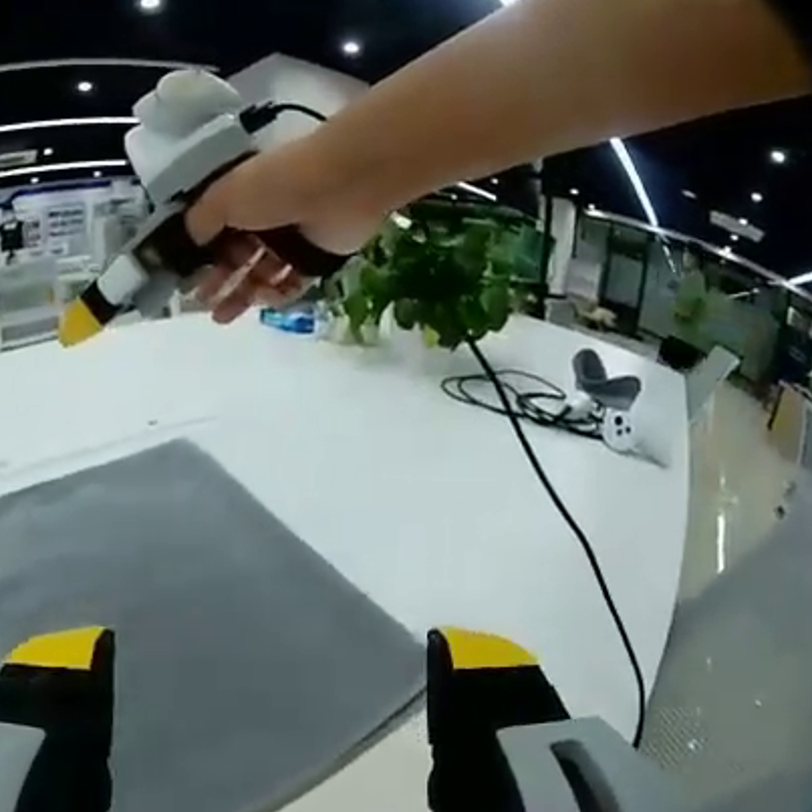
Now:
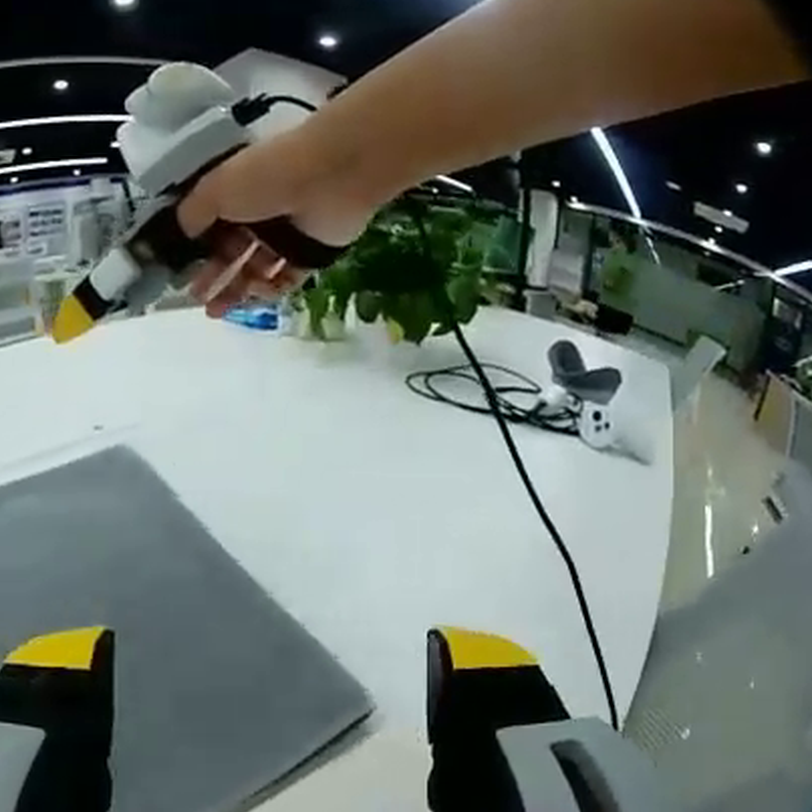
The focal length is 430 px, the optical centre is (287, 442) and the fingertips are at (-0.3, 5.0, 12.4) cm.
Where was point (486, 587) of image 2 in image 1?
[511, 587]
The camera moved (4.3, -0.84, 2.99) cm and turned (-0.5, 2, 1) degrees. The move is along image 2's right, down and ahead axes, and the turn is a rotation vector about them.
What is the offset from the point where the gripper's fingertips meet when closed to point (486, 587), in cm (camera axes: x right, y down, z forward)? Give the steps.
In image 1: (511, 587)
Lens distortion: too large to triangulate
Estimated depth ≈ 29.5 cm
Right of the camera ≈ 15.5 cm
Down from the camera ≈ 11.3 cm
Offset = (right, down, depth) - fingertips = (15.5, 11.3, 29.5) - (-0.3, 5.0, 12.4) = (15.8, 6.3, 17.1) cm
Between the fingers? no
